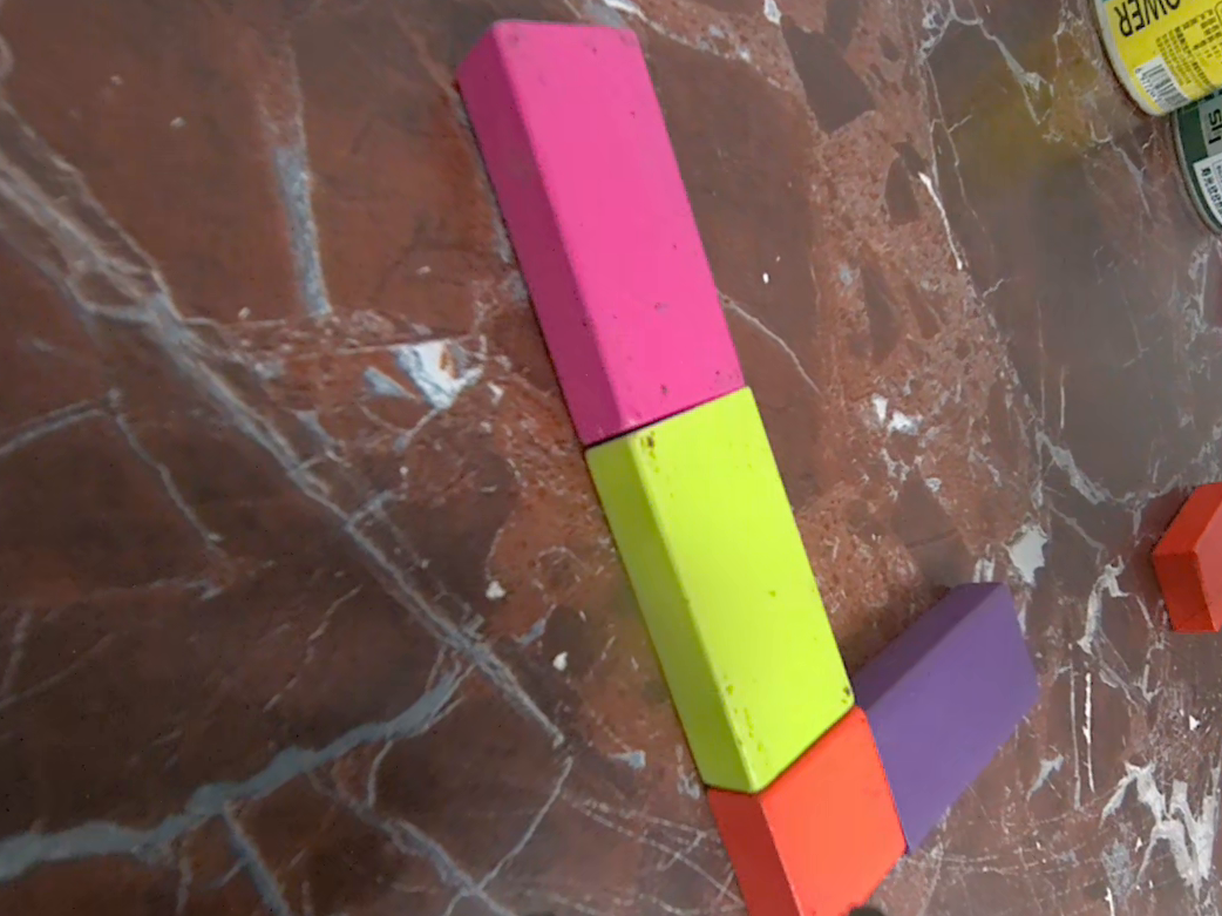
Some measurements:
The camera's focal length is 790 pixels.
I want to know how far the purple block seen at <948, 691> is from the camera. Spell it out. Seventeen centimetres
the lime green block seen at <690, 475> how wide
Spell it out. Three centimetres
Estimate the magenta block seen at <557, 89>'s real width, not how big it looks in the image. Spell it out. Three centimetres
